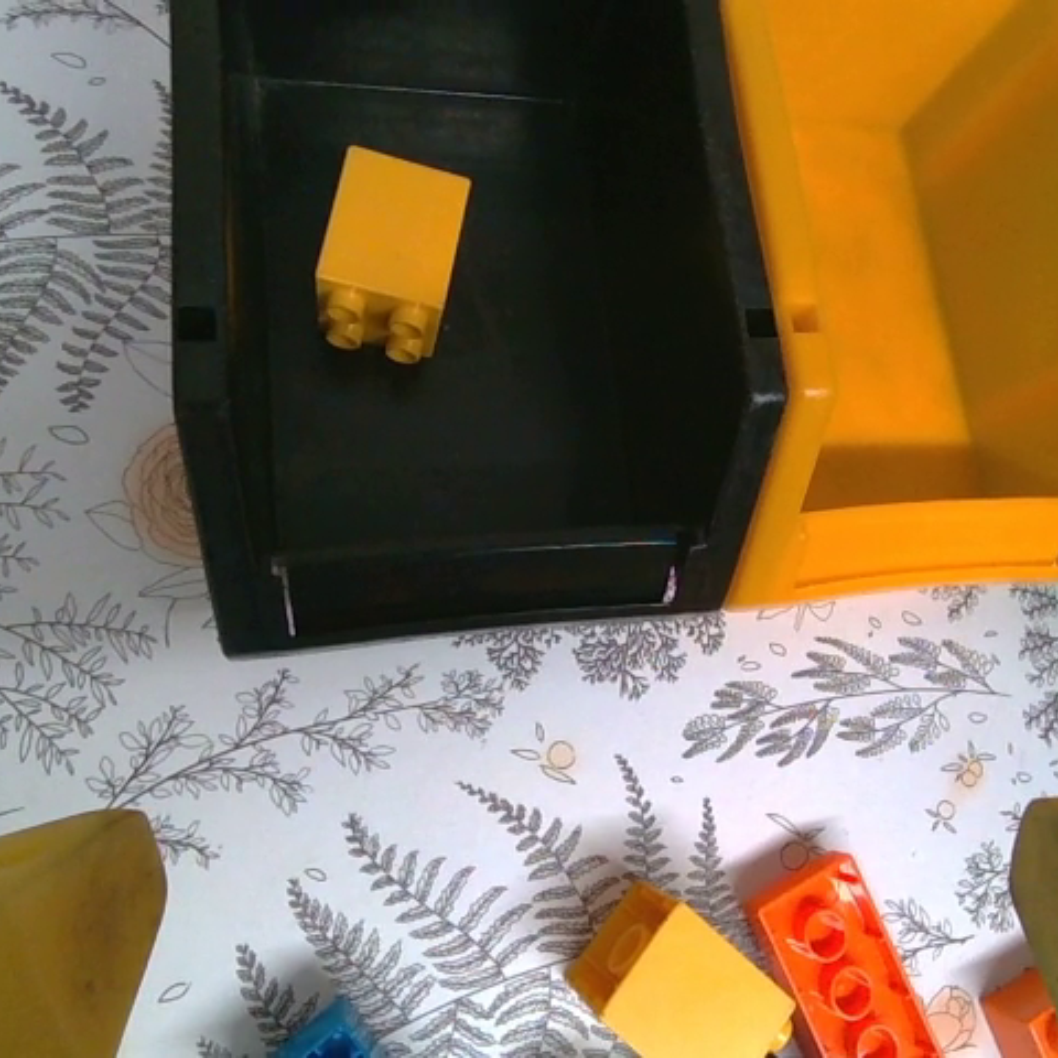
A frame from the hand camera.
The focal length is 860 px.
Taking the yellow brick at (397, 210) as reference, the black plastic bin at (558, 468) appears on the right side in the photo.
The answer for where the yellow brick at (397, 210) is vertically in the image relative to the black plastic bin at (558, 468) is up.
